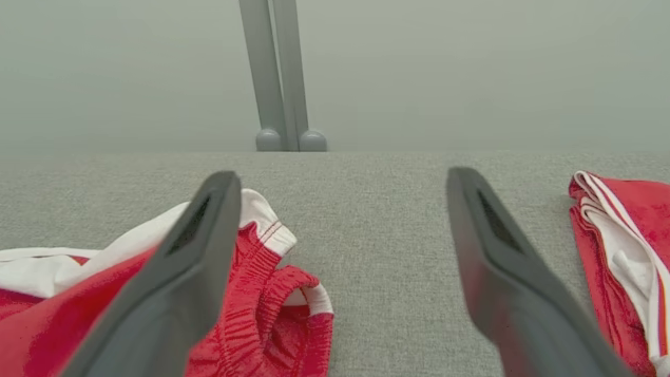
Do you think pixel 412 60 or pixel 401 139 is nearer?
pixel 412 60

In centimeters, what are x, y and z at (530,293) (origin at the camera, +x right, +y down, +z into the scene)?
(2.9, 1.5, 7.9)

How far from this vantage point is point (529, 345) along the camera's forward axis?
73mm

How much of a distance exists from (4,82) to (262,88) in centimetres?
42.0

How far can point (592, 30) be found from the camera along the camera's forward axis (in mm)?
634

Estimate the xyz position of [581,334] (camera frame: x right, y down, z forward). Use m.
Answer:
(0.033, 0.019, 0.072)

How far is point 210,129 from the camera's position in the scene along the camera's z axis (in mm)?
797

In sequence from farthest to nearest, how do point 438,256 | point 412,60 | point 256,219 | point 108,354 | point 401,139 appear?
point 401,139 → point 412,60 → point 438,256 → point 256,219 → point 108,354

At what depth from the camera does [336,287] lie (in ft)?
1.03

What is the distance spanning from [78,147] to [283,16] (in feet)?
1.40

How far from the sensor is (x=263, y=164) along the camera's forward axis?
45.6 cm

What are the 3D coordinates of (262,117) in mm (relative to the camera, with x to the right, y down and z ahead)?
(-109, -106, 773)

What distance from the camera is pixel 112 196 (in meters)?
0.42

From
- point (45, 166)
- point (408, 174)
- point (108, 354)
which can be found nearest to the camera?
point (108, 354)

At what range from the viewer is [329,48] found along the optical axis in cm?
69.1

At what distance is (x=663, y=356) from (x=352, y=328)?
144 mm

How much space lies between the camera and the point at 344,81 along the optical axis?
28.19 inches

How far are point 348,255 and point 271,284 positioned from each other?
0.09 metres

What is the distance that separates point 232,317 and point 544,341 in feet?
0.59

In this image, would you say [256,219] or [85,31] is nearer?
[256,219]

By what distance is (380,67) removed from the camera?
0.70 metres

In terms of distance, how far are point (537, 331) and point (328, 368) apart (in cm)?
20.9

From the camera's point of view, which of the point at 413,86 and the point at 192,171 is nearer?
the point at 192,171
